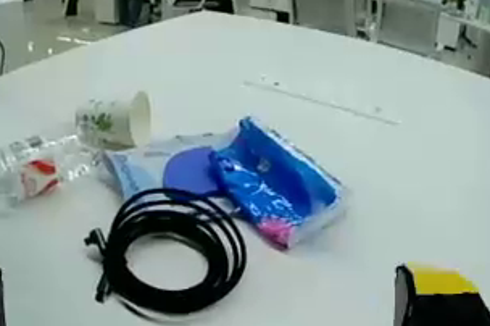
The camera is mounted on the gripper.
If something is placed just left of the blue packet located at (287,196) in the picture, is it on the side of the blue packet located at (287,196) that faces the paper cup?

Yes

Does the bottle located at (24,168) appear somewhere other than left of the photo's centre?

No

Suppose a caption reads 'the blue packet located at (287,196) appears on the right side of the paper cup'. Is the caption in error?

No

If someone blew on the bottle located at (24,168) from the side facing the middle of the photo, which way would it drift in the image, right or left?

Left

